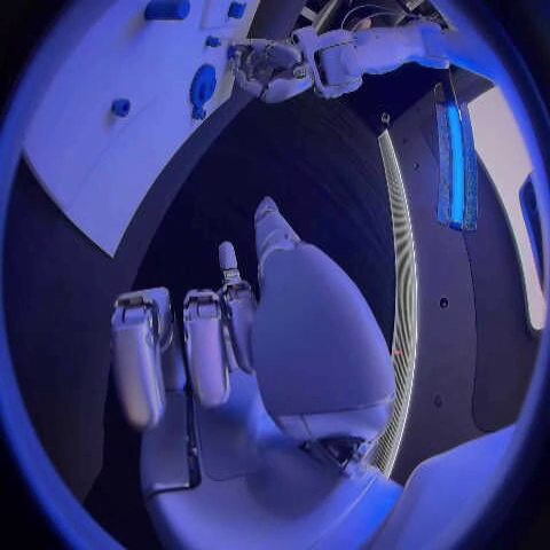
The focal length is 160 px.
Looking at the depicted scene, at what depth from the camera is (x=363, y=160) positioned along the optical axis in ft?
4.67

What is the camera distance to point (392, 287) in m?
1.25

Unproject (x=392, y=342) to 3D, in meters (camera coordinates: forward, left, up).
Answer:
(1.130, -1.143, -0.500)

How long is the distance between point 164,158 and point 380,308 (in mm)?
1488

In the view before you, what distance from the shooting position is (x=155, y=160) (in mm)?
175

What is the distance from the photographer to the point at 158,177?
0.673 feet

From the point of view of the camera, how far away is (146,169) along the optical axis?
16.2cm

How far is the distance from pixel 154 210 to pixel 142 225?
37 millimetres

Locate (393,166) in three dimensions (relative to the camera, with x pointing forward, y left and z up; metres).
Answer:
(1.621, -1.804, 1.271)

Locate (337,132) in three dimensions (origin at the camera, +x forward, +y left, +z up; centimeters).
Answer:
(127.8, -71.0, 120.8)

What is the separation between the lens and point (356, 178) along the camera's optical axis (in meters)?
1.24

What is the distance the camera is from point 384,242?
50.63 inches

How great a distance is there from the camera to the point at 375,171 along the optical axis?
152.6cm

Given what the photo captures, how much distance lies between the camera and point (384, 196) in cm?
151.1

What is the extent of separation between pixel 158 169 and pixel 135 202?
6.1cm

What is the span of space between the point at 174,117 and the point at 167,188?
5.12 inches

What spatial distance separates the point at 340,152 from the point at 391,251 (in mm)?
959
